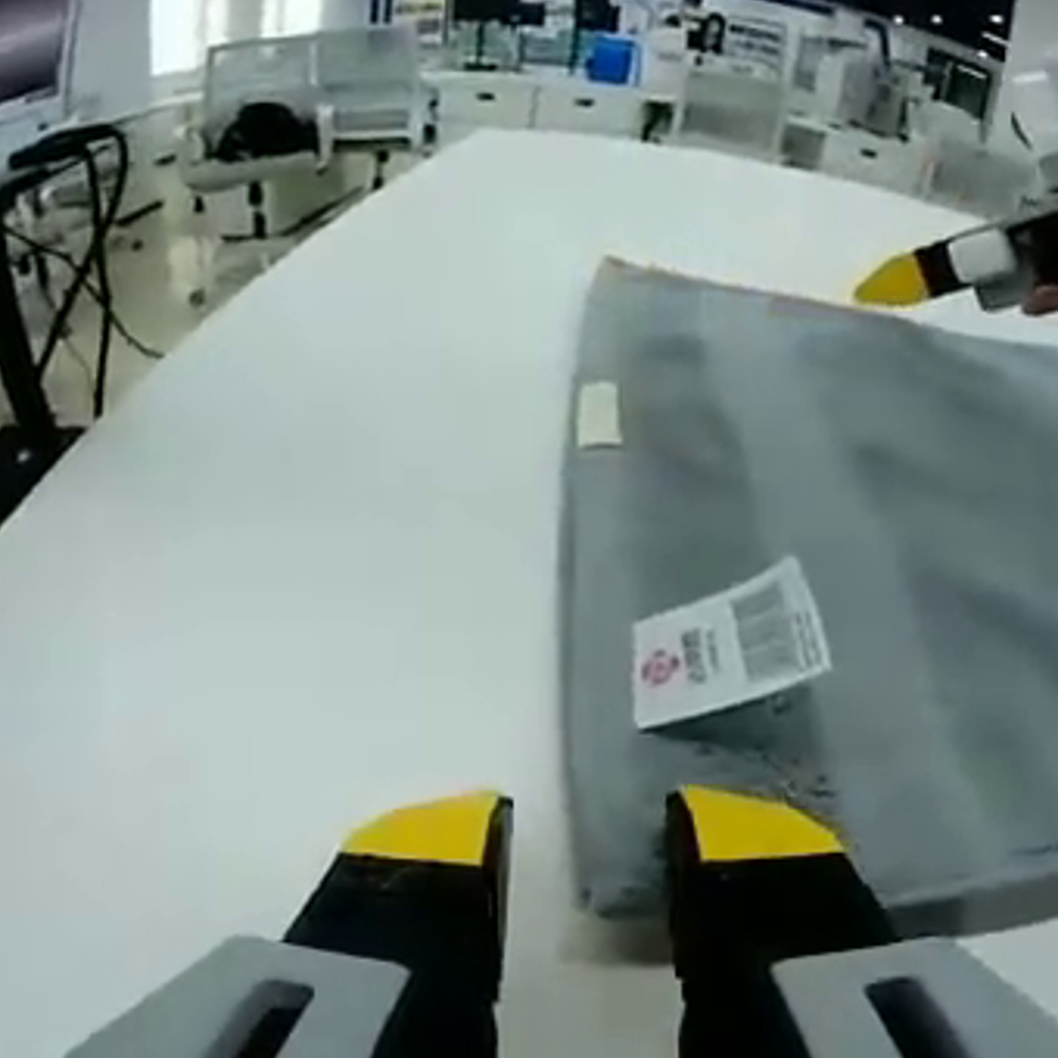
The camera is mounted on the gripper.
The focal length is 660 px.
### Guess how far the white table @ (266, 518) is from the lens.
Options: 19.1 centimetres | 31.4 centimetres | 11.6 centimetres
19.1 centimetres

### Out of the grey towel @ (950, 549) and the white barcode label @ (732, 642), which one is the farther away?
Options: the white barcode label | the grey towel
the grey towel

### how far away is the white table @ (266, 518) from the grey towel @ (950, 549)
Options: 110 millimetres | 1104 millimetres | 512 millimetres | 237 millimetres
237 millimetres

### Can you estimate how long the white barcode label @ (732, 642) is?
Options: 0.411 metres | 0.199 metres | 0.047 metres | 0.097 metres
0.047 metres

